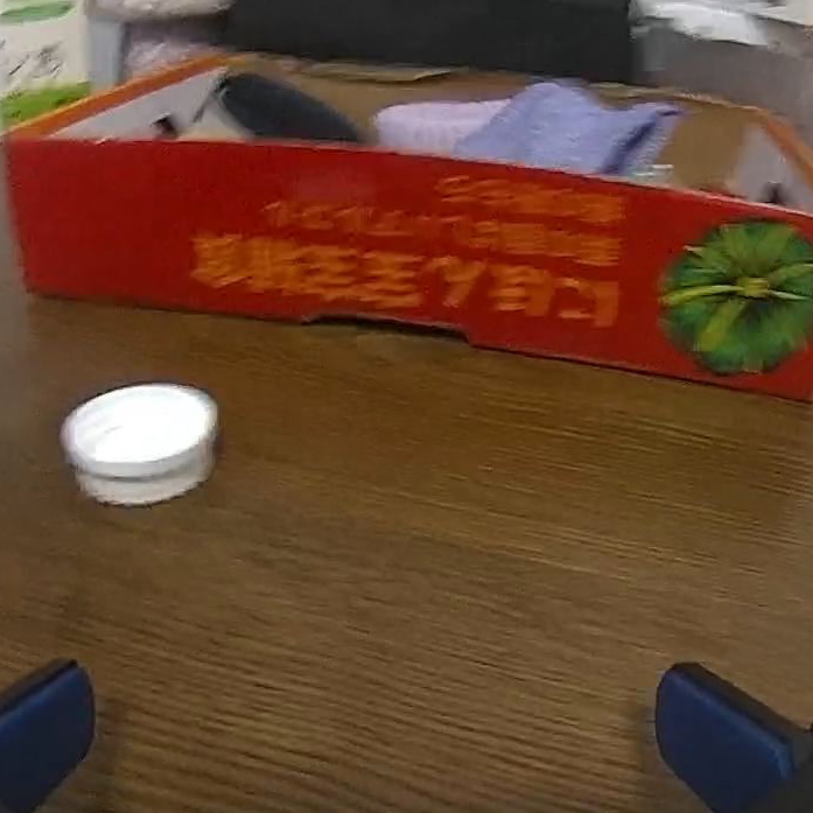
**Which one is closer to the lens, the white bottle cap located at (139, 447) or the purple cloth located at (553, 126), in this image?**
the white bottle cap

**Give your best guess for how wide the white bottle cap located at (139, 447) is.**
~4.0 centimeters

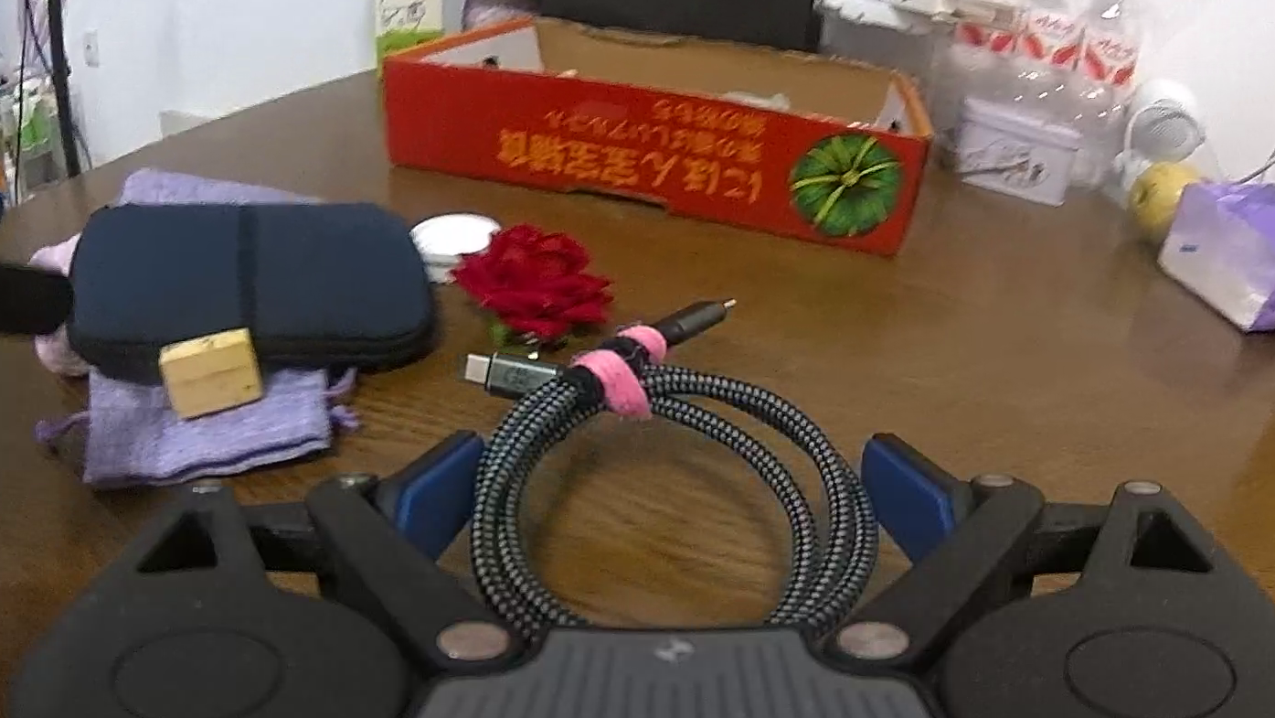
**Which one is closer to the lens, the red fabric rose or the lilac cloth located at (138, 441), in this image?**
the lilac cloth

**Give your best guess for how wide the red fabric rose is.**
~5.0 centimeters

